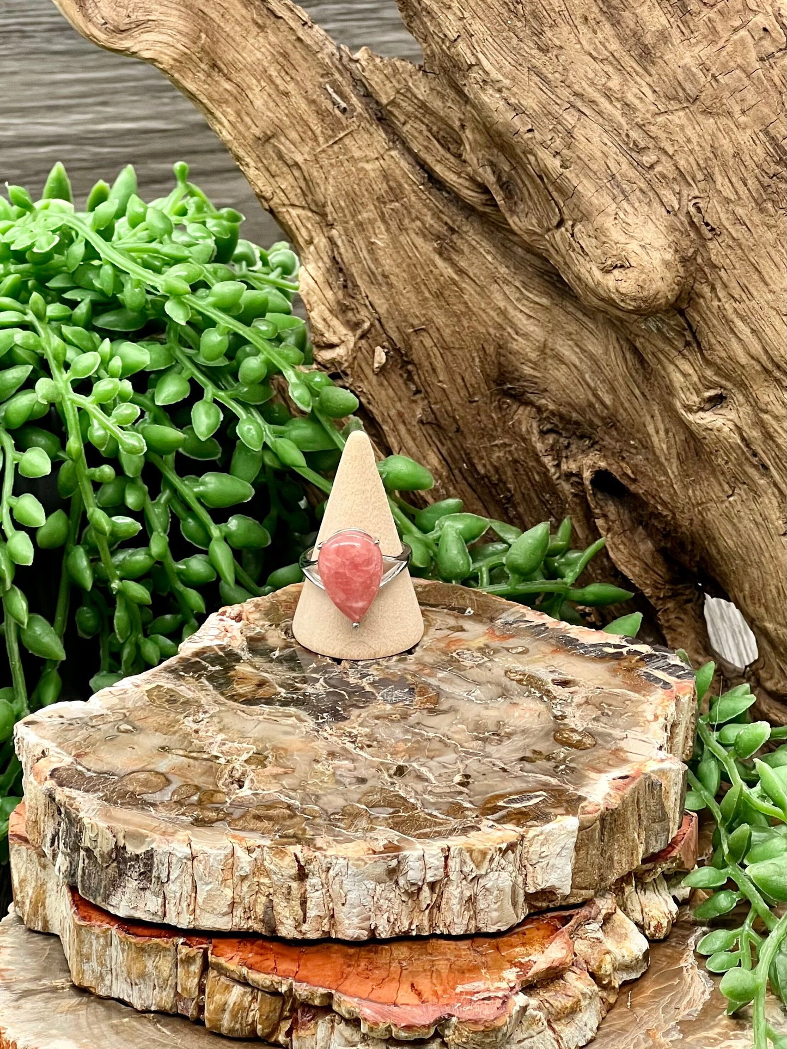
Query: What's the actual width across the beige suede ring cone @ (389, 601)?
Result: About 2.2 cm.
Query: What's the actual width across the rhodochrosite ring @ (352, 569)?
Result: About 2.2 cm.
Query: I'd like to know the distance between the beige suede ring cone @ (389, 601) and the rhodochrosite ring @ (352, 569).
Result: About 1.3 cm.
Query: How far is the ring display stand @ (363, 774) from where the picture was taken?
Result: About 30.6 cm.
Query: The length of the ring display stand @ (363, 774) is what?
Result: About 12.2 cm.
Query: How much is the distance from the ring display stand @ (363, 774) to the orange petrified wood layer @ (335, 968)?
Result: About 3.6 cm.
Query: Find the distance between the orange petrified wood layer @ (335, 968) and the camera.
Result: About 28.7 cm.
